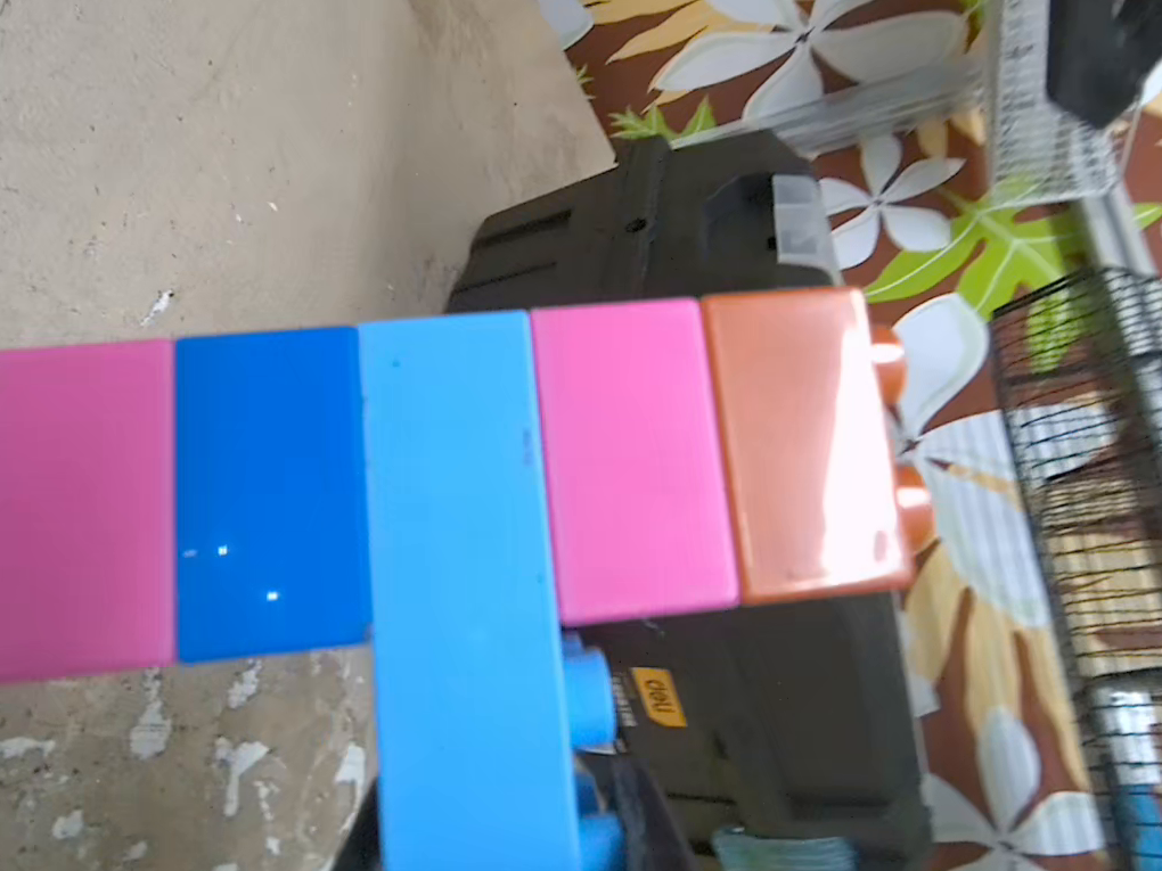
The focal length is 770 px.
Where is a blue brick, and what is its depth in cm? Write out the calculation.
Pixel: (271, 458)
Edge pixels: (177, 498), (363, 491)
Size in the image = sqrt((363 - 177)**2 + (498 - 491)**2) = 186 px
Real size ~ 1.9 cm
Distance = focal length * real size / size in the image = 770 * 1.9 / 186 = 7.9 cm
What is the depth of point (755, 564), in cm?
8.0
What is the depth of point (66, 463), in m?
0.08
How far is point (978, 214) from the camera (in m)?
0.70
